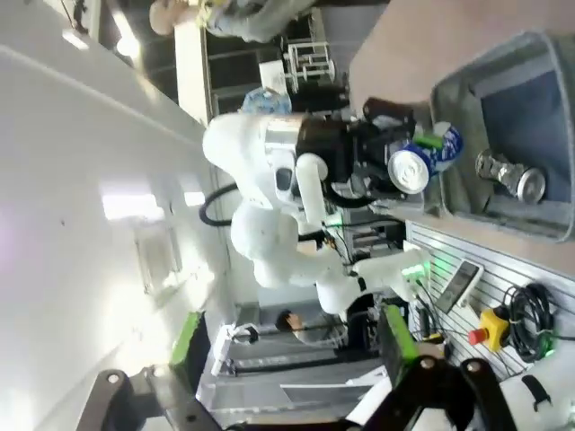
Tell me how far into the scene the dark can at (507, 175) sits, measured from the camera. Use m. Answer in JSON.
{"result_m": 0.362}
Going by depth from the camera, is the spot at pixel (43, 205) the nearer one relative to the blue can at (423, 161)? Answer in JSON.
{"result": false}
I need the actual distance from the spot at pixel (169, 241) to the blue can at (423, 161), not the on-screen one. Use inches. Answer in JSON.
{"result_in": 138.3}
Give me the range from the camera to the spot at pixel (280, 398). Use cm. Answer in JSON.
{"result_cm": 361.6}
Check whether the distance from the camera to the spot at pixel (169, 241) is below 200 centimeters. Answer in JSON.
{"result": false}
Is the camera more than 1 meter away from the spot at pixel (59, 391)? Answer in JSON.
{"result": true}
